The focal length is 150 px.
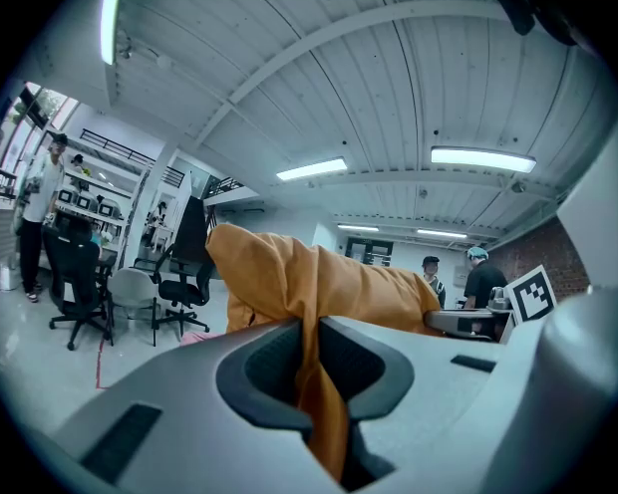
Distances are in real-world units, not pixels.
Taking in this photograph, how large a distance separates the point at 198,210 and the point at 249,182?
4221 mm

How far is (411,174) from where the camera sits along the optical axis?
1854mm

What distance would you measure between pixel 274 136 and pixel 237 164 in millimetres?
1425

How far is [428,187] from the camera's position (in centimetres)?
206.6

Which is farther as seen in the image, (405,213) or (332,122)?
(405,213)

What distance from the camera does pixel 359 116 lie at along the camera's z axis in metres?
1.305

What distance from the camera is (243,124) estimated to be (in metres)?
1.723

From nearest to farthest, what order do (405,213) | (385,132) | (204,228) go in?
(385,132) < (405,213) < (204,228)

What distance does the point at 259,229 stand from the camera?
5.170 meters

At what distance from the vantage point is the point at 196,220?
208.72 inches

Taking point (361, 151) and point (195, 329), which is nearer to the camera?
point (195, 329)

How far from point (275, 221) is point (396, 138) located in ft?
13.581

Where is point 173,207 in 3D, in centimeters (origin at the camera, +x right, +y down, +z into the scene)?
(-496.4, -144.1, 433.8)

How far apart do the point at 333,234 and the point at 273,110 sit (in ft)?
13.384

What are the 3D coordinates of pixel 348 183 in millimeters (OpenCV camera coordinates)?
(681, -1099, 2443)

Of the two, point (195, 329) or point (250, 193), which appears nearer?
point (195, 329)

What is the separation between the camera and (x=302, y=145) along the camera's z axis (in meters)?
2.024

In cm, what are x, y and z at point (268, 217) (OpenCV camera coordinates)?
(-141.0, -102.9, 509.9)

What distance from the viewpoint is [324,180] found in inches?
107.67

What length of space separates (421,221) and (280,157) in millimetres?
3644

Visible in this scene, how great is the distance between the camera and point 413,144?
4.676ft

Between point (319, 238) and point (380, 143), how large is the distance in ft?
10.128

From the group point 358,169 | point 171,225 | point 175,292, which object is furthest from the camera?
point 171,225
